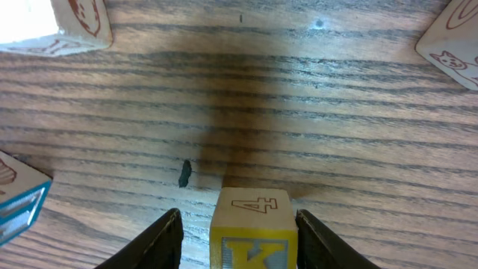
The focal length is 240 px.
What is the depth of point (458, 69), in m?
0.086
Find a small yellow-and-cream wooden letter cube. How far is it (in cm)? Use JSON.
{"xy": [252, 234], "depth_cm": 7.9}
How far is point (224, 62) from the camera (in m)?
0.099
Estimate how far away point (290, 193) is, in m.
0.109
